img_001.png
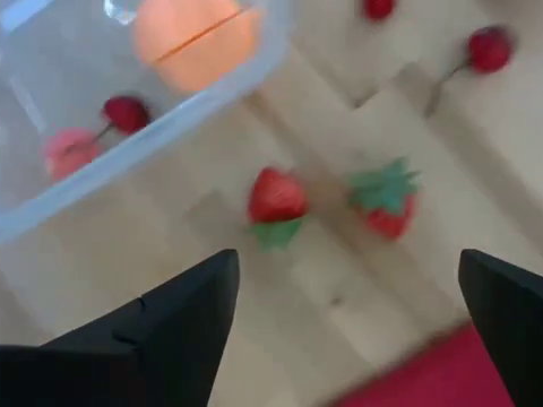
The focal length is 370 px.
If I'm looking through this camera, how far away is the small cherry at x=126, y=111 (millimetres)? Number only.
197

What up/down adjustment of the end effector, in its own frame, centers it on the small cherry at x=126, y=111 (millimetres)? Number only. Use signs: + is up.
33

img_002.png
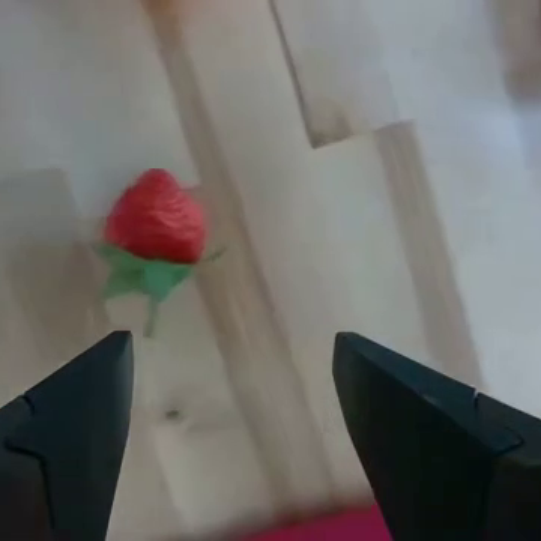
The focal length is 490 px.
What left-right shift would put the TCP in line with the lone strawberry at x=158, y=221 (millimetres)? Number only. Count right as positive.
-23

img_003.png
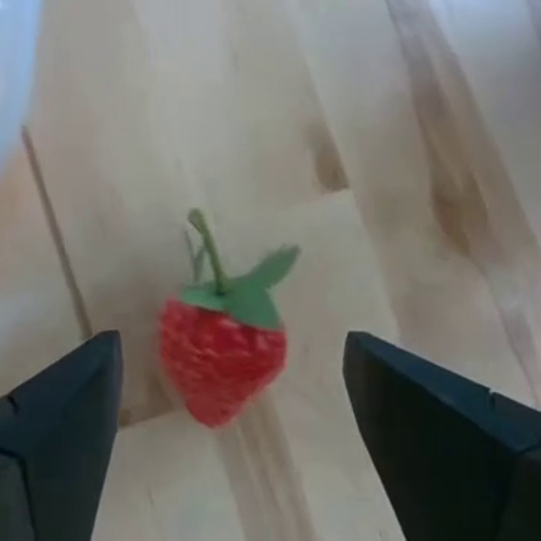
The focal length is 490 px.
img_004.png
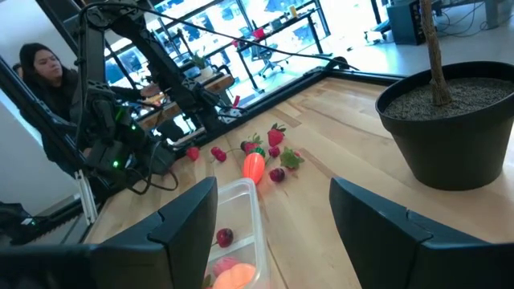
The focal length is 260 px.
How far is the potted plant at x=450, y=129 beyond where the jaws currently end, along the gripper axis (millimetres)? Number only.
115

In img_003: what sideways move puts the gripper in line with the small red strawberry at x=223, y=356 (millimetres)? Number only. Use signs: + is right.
-6

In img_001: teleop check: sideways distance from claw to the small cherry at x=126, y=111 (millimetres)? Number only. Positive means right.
-118

